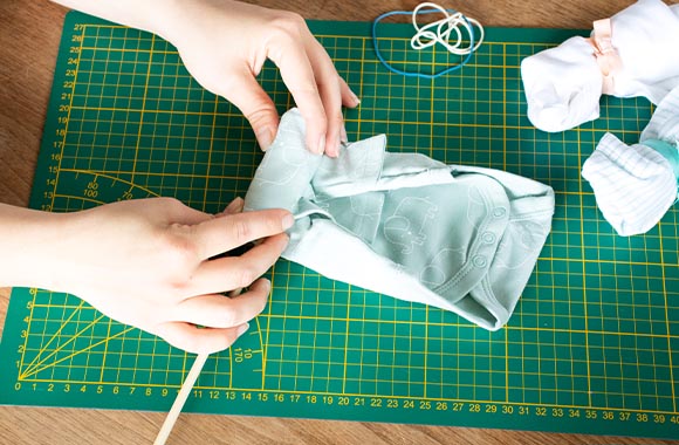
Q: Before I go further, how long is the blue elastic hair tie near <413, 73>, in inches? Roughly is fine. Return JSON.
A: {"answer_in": 3}
